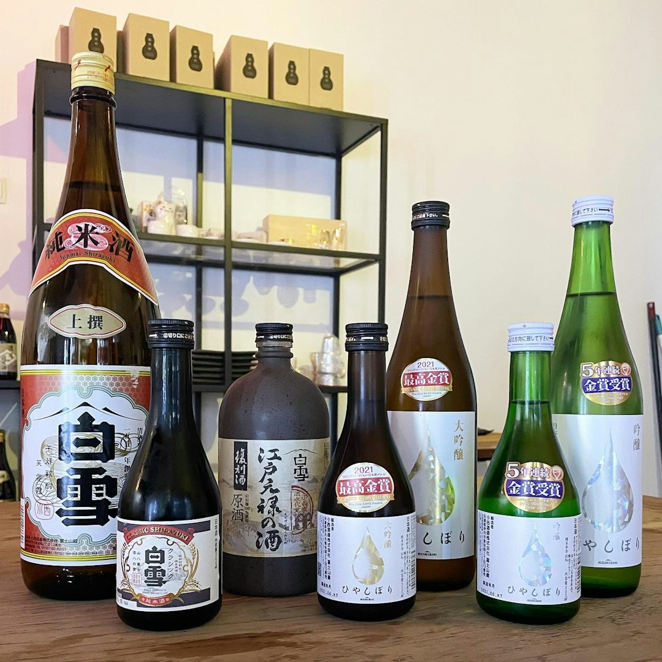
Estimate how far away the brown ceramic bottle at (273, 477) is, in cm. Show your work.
Endpoints: (273, 322), (273, 596)
Physical span: about 20.4 cm
Apparent span = 596 - 322 = 274 px
Focal length: about 670 px
Depth = focal length * physical span / apparent span = 670 * 20.4 / 274 = 49.9 cm
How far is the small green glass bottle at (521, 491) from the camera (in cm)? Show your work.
Endpoints: (529, 322), (527, 624)
Physical span: about 20.1 cm
Apparent span = sqrt((529 - 527)^2 + (624 - 322)^2) = 302 px
Depth = focal length * physical span / apparent span = 670 * 20.1 / 302 = 44.6 cm
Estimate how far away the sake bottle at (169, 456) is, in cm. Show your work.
Endpoints: (167, 319), (167, 631)
Physical span: about 19.7 cm
Apparent span = 631 - 319 = 312 px
Depth = focal length * physical span / apparent span = 670 * 19.7 / 312 = 42.3 cm
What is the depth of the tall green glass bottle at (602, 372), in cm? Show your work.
Endpoints: (597, 195), (597, 596)
Physical span: about 30.8 cm
Apparent span = 596 - 195 = 401 px
Depth = focal length * physical span / apparent span = 670 * 30.8 / 401 = 51.5 cm
